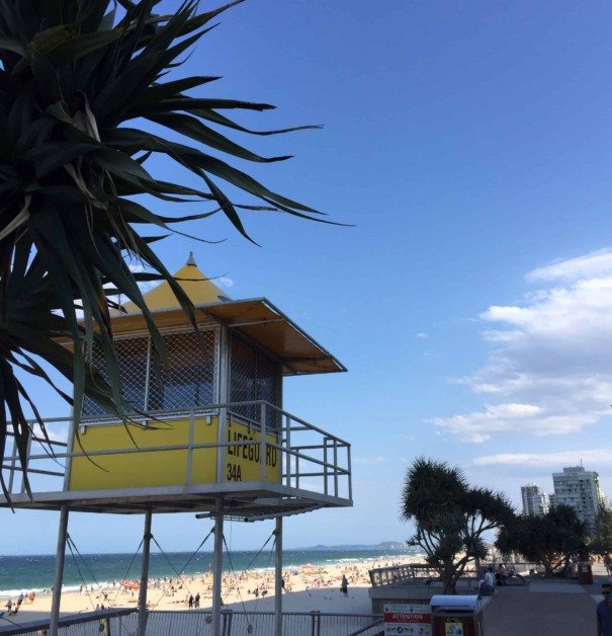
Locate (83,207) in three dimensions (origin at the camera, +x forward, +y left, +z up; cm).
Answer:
(424, 142, 71)

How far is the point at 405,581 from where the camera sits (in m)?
31.0

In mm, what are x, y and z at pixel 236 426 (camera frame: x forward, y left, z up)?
(10945, 1153, -1797)

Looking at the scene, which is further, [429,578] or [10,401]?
[429,578]

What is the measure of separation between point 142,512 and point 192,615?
22.3 feet

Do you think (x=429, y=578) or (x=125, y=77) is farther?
(x=429, y=578)

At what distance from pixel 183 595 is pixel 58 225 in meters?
70.7

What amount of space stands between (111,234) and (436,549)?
987 inches

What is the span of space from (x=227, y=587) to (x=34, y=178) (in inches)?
3263

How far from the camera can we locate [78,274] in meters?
3.80

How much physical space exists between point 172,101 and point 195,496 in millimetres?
7179

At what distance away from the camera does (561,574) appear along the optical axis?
121 ft

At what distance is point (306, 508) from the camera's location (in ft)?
40.2

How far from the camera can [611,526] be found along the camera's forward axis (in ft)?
255

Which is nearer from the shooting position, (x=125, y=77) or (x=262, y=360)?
(x=125, y=77)

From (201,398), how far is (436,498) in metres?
21.8

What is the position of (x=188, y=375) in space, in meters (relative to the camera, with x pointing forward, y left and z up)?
(11.36, 2.01, -0.98)

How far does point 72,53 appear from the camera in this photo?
3.87m

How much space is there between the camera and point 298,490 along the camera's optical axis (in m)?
10.5

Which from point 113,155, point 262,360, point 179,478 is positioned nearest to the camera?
point 113,155

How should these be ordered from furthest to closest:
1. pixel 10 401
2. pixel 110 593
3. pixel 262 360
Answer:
pixel 110 593, pixel 262 360, pixel 10 401

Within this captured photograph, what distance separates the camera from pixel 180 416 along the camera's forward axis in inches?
428

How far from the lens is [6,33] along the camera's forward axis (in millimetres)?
4176
